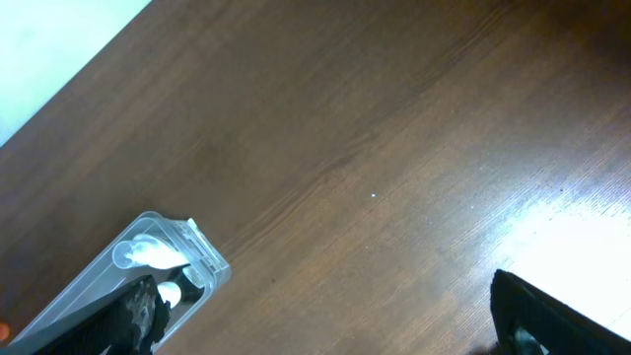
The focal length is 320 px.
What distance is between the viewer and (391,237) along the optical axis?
44.9 centimetres

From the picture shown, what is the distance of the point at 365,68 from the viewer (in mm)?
476

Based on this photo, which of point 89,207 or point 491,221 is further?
point 89,207

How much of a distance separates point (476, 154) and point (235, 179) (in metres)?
0.351

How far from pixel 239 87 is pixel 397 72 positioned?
0.242 meters

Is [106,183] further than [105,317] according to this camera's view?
Yes

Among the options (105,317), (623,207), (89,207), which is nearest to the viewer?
(105,317)

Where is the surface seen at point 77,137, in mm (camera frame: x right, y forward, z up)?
(-393, 529, 65)

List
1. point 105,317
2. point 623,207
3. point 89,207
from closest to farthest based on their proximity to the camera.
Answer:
point 105,317 → point 623,207 → point 89,207

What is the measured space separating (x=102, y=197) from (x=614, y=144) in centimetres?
75.3

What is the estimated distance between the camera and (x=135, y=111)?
51.9 centimetres

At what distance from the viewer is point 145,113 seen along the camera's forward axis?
516mm

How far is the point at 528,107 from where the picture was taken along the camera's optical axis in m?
0.441

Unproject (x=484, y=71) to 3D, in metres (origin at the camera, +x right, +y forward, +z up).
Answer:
(0.245, 0.453, 0.150)

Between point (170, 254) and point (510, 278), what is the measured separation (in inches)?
15.11

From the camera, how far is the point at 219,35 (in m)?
0.512

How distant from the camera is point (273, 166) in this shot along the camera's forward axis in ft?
1.575

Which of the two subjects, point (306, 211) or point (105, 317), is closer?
point (105, 317)

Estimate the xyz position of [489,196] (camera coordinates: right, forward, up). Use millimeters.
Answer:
(243, 437, -28)

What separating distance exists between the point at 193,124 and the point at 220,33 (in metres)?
0.155

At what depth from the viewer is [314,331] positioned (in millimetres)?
451

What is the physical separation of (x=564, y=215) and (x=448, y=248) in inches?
6.21

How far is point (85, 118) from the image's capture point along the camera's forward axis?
0.530 metres
